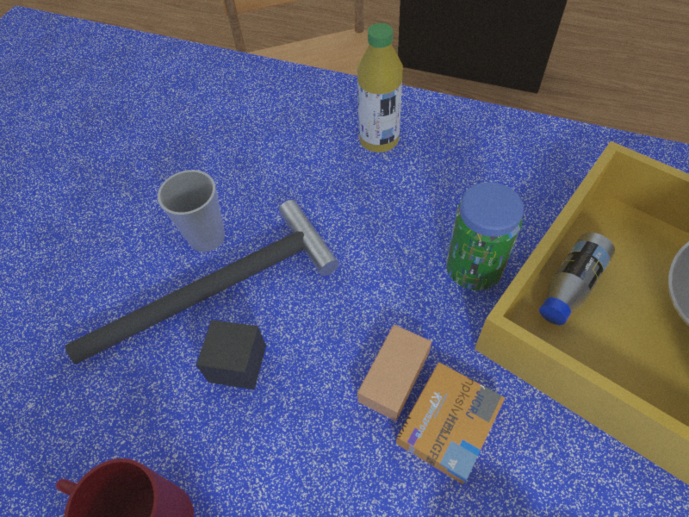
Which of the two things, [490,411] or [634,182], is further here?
[634,182]

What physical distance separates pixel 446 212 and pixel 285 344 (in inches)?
10.65

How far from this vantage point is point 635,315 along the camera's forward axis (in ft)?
1.970

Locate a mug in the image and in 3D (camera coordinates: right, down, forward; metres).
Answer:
[124, 493], at (-0.206, 0.220, 0.500)

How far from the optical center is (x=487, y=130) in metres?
0.775

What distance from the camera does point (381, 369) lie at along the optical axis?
55.0cm

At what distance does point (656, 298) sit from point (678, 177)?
142 mm

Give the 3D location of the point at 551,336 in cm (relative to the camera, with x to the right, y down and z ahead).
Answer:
(23.0, 8.6, 59.2)

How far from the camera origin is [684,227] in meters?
0.655

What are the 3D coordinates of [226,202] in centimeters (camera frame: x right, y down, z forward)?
(-15.9, -7.7, 72.4)

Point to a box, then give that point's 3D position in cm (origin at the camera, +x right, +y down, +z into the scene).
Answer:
(450, 422), at (10.4, 16.0, 52.2)

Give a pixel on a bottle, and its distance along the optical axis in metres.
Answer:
(379,91), 0.672 metres

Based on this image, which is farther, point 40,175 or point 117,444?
point 40,175

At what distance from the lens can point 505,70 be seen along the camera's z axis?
2.135 metres

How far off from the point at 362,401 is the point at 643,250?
0.390 metres

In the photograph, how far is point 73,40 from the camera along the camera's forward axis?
3.096 feet

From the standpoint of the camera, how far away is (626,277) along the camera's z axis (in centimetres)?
62.8

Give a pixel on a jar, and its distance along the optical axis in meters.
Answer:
[484,235], 0.543 meters

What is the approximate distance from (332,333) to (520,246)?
258 mm

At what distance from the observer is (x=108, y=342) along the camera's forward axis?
0.597 m

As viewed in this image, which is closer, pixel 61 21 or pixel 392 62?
pixel 392 62
